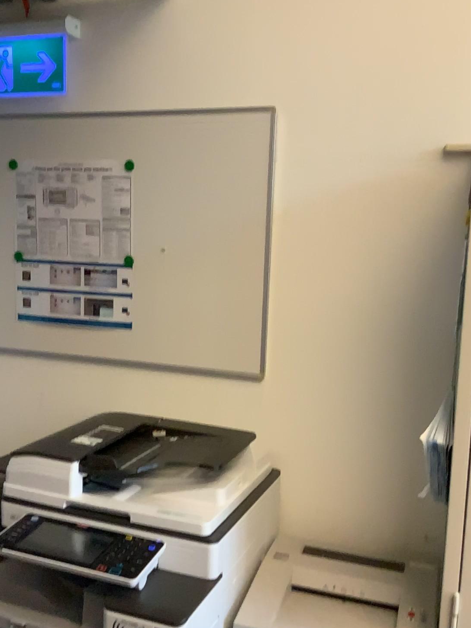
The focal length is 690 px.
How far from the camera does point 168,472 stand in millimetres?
1726

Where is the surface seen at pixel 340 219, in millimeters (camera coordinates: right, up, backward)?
(279, 253, -1867)

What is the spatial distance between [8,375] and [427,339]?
1.33m

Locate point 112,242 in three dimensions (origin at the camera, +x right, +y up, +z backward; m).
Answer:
(-0.37, 0.22, -2.06)

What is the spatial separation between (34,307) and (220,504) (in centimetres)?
96

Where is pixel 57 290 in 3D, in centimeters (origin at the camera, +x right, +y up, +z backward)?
(-56, 7, -215)

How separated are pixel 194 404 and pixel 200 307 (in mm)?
299

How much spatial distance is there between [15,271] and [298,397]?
0.98 metres

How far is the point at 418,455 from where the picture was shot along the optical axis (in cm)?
188

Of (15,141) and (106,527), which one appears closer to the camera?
(106,527)

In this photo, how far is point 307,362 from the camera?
1.94 m

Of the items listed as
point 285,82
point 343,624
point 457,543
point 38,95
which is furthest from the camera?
point 38,95

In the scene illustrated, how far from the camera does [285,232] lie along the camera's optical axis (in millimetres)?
1911

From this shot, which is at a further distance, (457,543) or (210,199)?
(210,199)

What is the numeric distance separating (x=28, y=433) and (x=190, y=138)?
110cm

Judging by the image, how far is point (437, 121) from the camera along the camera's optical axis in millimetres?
1763

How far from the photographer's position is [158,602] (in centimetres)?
140

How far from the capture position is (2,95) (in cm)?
212

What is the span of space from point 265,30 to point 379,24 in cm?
30

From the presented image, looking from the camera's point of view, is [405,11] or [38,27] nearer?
[405,11]

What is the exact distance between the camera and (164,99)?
198cm

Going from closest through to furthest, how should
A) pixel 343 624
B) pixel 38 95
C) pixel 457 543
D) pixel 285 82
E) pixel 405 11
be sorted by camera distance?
pixel 457 543 < pixel 343 624 < pixel 405 11 < pixel 285 82 < pixel 38 95

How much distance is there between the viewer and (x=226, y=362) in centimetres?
201
